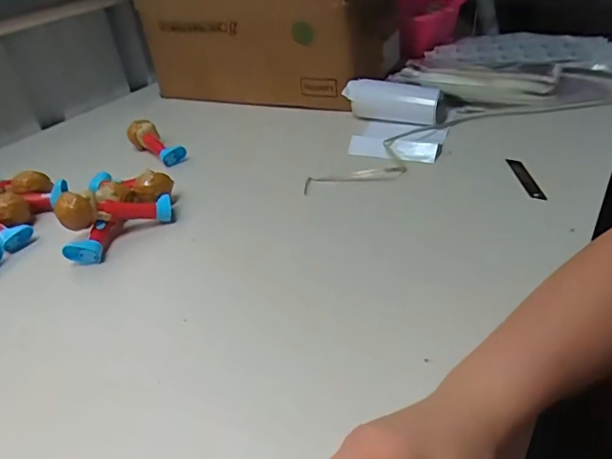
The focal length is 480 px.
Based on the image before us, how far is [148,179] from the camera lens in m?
0.593

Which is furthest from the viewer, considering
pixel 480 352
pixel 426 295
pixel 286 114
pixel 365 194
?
pixel 286 114

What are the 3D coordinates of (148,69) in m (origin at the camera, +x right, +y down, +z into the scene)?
(-0.337, -0.343, 1.017)

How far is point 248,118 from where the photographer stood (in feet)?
3.089

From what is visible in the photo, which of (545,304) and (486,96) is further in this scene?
(486,96)

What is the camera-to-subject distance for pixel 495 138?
76.7cm

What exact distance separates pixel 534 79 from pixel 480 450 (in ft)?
2.383

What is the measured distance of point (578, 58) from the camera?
3.158 feet

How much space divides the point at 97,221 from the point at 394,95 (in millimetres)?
479

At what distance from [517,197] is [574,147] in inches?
5.48

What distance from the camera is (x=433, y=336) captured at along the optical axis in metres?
0.828

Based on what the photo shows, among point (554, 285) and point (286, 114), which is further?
point (286, 114)

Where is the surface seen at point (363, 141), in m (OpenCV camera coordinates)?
(0.084, -0.128, 0.693)

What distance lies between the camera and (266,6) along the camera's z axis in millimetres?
760

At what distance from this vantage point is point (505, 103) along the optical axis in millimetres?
773

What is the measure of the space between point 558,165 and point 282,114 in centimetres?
49.8

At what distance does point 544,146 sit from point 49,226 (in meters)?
0.761

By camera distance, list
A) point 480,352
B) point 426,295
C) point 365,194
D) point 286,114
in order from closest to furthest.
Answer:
1. point 480,352
2. point 365,194
3. point 426,295
4. point 286,114

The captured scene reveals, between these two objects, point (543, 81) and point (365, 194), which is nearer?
point (365, 194)

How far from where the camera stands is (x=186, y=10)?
85.4 centimetres

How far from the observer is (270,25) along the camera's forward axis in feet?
2.515

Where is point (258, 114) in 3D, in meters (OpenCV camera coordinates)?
(-0.092, -0.224, 0.922)

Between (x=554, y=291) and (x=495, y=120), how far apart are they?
0.478 metres
